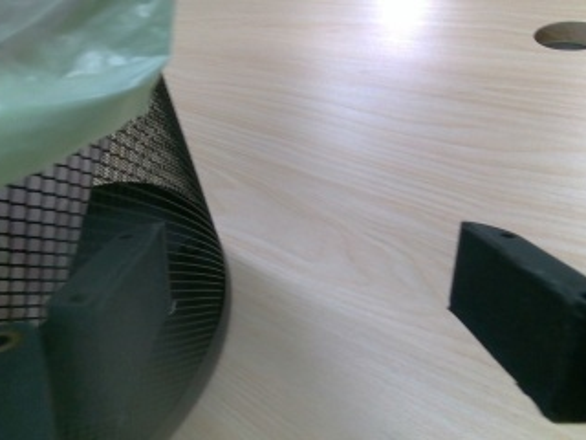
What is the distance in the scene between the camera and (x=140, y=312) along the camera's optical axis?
77 mm

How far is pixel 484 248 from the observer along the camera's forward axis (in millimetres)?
86

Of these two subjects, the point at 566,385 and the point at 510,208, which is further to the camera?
the point at 510,208

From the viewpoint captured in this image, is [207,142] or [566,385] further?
[207,142]

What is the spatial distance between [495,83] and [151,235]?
301 mm

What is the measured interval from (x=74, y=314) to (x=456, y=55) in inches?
14.12

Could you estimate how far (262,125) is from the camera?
1.040 feet

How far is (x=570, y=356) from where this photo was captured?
0.067m

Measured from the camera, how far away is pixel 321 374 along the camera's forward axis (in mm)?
180

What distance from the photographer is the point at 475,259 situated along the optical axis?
0.291 ft

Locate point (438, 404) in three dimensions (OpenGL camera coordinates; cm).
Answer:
(5.9, -7.5, -16.5)

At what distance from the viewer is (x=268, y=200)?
259mm

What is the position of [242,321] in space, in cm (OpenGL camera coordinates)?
(-2.6, -5.2, -20.4)

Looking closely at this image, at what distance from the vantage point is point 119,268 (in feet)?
0.241

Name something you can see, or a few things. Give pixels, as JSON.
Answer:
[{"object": "mesh bin", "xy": [24, 248]}]

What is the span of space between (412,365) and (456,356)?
0.019 metres

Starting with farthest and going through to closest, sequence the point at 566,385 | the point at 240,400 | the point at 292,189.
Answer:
the point at 292,189 → the point at 240,400 → the point at 566,385

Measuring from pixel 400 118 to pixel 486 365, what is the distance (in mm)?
182
